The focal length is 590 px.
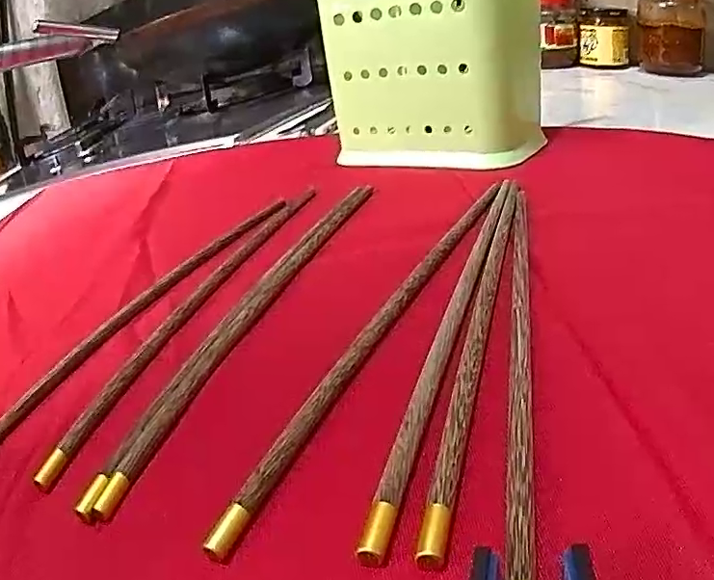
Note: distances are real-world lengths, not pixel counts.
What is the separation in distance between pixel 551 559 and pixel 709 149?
351 mm

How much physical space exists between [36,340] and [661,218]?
0.337 meters

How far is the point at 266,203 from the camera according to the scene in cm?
38.7

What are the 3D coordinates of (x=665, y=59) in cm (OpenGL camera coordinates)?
(36.6, 32.0, -65.8)

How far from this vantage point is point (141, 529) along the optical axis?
0.525 feet

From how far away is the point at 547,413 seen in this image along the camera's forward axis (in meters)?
0.163

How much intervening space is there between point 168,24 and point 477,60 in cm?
45.3

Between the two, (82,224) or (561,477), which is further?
(82,224)

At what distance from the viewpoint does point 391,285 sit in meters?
0.251

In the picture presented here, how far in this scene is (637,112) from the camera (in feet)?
1.604

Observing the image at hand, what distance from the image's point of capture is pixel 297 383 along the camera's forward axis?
203 millimetres

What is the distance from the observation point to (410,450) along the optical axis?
15.9 centimetres

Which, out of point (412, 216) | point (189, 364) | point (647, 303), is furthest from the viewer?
point (412, 216)

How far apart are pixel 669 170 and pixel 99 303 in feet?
1.119

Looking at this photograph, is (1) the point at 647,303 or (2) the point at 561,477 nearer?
(2) the point at 561,477

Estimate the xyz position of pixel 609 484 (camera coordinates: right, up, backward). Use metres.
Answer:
(0.064, -0.049, -0.135)

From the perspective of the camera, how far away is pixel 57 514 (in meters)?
0.174

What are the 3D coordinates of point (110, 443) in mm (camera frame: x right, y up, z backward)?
(-93, -49, -201)

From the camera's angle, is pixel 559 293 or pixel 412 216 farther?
pixel 412 216

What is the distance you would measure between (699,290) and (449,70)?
0.214 meters

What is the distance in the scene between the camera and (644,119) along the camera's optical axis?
46.0 cm

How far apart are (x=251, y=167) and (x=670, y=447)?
40.9cm

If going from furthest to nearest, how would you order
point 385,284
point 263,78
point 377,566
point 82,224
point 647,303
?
1. point 263,78
2. point 82,224
3. point 385,284
4. point 647,303
5. point 377,566
